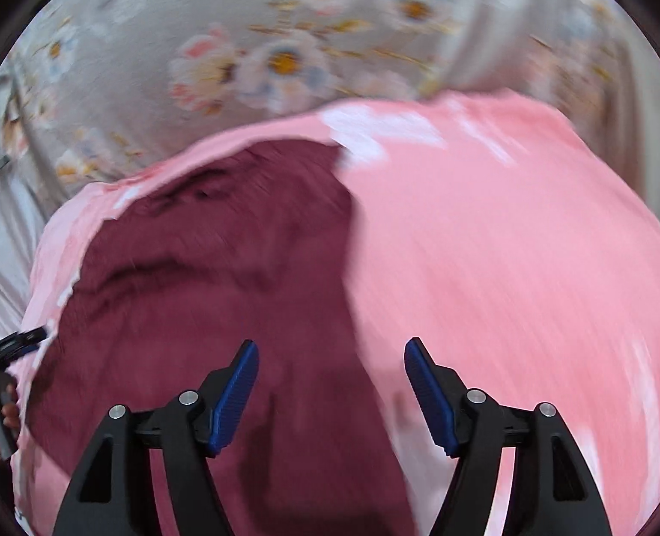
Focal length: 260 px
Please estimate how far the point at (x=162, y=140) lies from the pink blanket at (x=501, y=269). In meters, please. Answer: 0.759 meters.
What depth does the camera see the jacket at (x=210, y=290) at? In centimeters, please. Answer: 22.2 centimeters.
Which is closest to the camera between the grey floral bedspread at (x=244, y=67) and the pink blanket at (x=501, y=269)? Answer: The pink blanket.
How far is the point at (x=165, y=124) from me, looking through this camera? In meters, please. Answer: 0.496 meters.
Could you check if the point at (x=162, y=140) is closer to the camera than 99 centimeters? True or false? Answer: True.
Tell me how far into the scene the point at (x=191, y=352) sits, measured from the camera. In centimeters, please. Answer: 18.0 centimeters.
